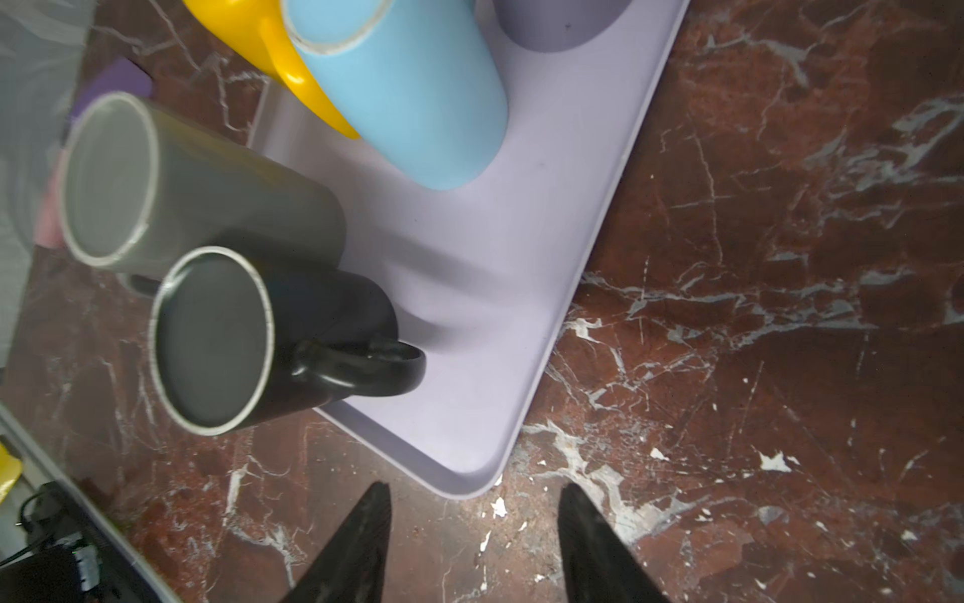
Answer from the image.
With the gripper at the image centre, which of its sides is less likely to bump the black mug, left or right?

right

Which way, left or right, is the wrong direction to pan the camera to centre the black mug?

right

